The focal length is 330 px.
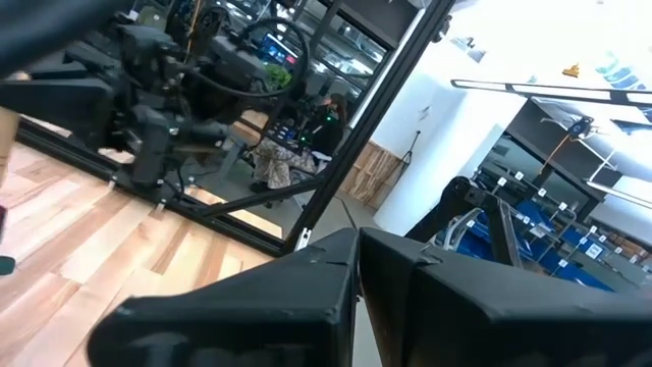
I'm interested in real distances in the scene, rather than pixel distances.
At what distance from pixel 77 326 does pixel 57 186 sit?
33.6 centimetres

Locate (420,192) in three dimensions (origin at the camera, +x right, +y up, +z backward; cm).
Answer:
(135.1, -7.9, -483.8)

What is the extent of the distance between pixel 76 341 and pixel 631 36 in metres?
3.762

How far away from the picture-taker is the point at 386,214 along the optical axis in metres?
5.012

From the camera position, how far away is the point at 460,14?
3.803 metres

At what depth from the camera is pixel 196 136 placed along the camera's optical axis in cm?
34.8

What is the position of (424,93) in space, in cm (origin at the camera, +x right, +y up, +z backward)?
(136.6, 132.5, -467.1)

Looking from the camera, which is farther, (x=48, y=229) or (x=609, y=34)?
(x=609, y=34)

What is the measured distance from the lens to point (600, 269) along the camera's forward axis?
4.690 metres

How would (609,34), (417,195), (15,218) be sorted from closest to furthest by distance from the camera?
(15,218)
(609,34)
(417,195)

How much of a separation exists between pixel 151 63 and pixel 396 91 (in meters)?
0.553

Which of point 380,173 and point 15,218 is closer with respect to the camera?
point 15,218

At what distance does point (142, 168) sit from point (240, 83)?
0.132 metres

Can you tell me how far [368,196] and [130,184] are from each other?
181.07 inches

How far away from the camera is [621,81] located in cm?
296.4

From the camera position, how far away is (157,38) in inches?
11.67

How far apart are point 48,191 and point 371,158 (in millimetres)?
4651

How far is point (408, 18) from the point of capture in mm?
4508

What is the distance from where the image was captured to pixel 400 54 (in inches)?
28.42

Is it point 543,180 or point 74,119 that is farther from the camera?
point 543,180

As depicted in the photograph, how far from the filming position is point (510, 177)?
4.930m

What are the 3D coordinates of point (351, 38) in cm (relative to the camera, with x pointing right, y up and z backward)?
(32.1, 198.9, -440.7)

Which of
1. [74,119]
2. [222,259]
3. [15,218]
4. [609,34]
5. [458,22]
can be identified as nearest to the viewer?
[74,119]
